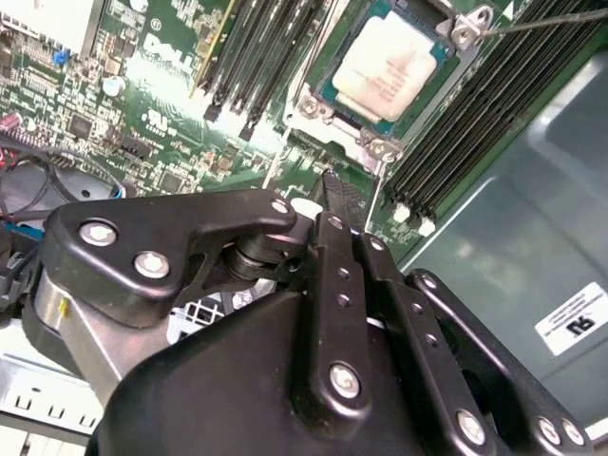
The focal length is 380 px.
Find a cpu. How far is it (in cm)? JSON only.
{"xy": [385, 69], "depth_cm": 19.2}
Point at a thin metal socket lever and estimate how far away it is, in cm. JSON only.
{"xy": [548, 23], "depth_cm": 15.1}
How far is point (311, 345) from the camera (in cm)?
6.7
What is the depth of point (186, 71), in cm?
20.0
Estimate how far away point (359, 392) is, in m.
0.06
